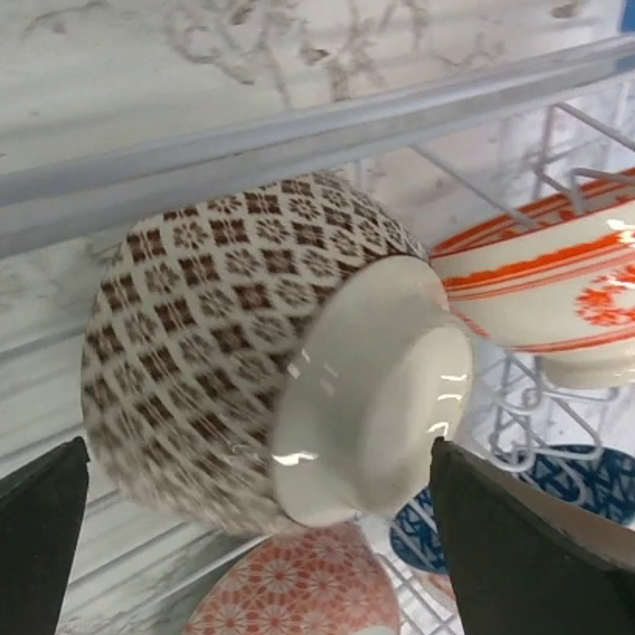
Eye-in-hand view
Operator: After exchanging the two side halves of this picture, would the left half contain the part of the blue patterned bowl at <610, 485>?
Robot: yes
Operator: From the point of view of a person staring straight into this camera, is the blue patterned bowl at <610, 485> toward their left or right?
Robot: left
